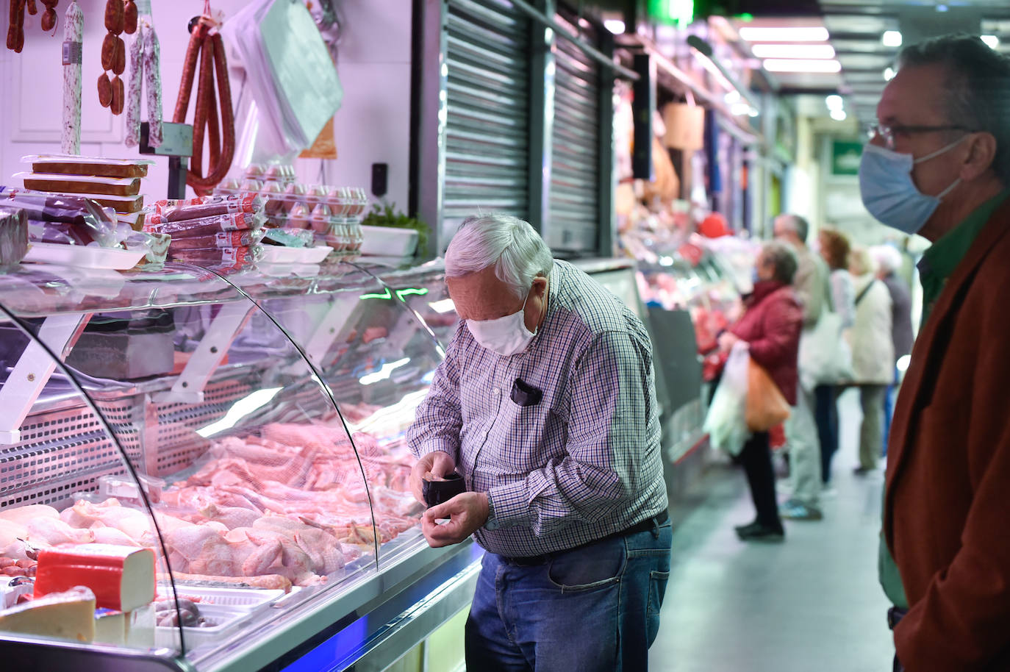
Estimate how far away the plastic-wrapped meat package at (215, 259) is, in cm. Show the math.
Edges: (168, 256), (263, 250)
Real size ~ 26.5 cm
Apparent size = sqrt((263 - 168)**2 + (256 - 250)**2) = 95 px
Focal length ~ 1040 px
Depth = focal length * real size / apparent size = 1040 * 26.5 / 95 = 290.1 cm
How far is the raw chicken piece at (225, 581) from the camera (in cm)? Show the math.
Edges: (173, 576), (292, 583)
Real size ~ 26.9 cm
Apparent size = sqrt((292 - 173)**2 + (583 - 576)**2) = 119 px
Depth = focal length * real size / apparent size = 1040 * 26.9 / 119 = 235.1 cm
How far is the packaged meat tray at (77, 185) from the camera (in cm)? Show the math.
Edges: (13, 178), (140, 184)
Real size ~ 30.7 cm
Apparent size = sqrt((140 - 13)**2 + (184 - 178)**2) = 127 px
Depth = focal length * real size / apparent size = 1040 * 30.7 / 127 = 251.4 cm
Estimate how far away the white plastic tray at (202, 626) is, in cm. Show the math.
Edges: (153, 605), (251, 614)
Real size ~ 19.3 cm
Apparent size = sqrt((251 - 153)**2 + (614 - 605)**2) = 98 px
Depth = focal length * real size / apparent size = 1040 * 19.3 / 98 = 204.8 cm
